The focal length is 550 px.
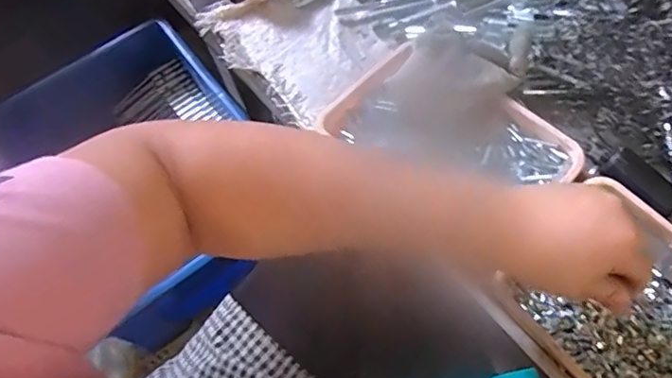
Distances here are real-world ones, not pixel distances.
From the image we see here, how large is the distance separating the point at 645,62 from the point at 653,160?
8.5 centimetres

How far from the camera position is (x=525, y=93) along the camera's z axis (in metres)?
0.489

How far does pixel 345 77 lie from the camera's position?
551mm

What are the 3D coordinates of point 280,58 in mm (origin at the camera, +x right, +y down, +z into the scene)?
(-55, -138, 571)

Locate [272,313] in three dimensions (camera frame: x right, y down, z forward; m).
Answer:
(-0.070, 0.141, 0.649)

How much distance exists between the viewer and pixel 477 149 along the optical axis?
473 mm

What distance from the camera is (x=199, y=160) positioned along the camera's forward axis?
1.107 ft

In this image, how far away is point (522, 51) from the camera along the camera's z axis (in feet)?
1.544

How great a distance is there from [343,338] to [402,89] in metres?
0.339

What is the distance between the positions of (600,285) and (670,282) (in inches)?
3.95

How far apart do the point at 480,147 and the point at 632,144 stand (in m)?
0.136

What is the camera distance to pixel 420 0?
56.1 cm

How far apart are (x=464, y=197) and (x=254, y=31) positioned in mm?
347

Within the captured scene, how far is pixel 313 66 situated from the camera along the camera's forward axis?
0.560 metres

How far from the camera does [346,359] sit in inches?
27.31

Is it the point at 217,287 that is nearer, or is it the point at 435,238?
the point at 435,238

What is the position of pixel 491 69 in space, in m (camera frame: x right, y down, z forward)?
(0.137, -0.105, 0.461)

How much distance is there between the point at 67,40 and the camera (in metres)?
1.019

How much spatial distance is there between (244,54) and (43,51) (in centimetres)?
62.8
